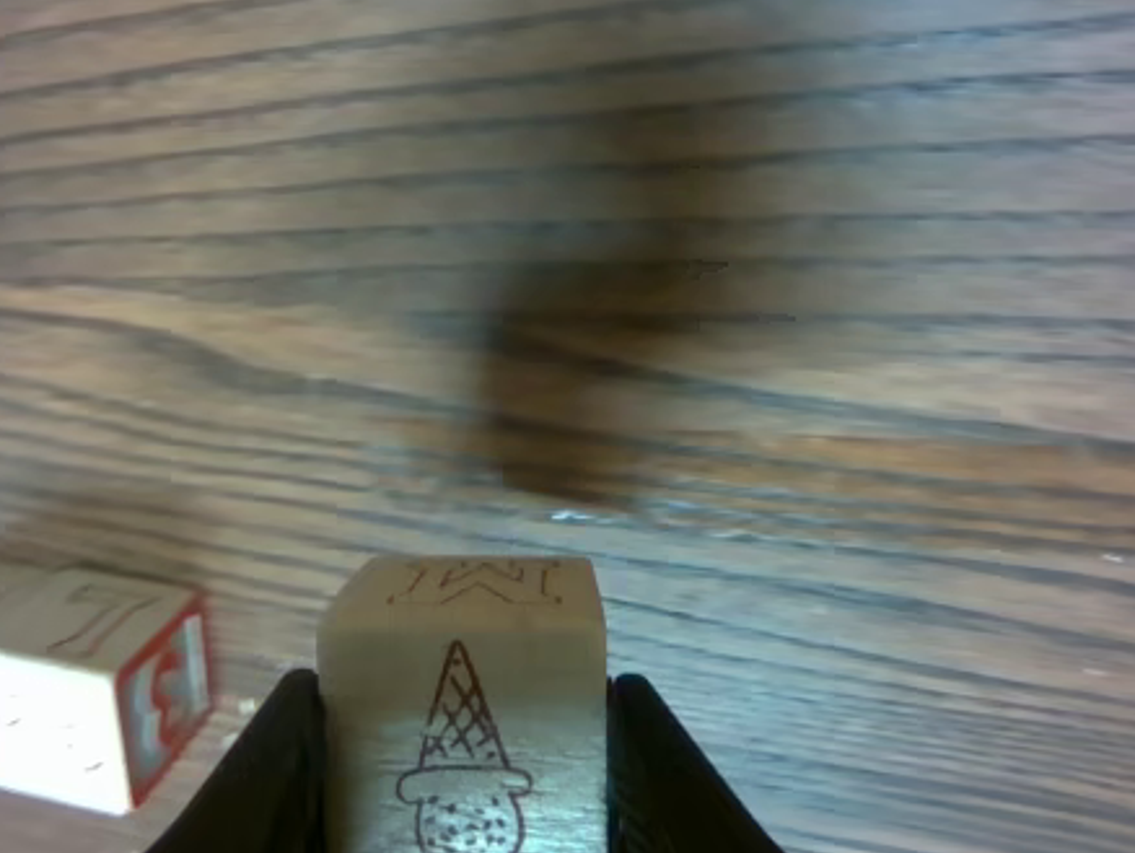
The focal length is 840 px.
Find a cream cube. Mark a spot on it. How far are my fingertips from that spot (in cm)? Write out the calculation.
Where the fingertips would meet: at (492, 720), depth ~ 9.5 cm
Cream cube: at (84, 675), depth ~ 13.9 cm
Ahead = object depth - fingertip depth = 13.9 - 9.5 = 4.4 cm
Right of the fingertips ~ -6.8 cm
Down from the fingertips ~ 0.9 cm
Total distance = sqrt(ahead**2 + right**2 + down**2) = sqrt(4.4**2 + (-6.8)**2 + 0.9**2) = 8.1 cm
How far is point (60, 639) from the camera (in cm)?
14.7
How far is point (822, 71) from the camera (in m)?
0.110
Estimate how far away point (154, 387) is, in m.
0.152
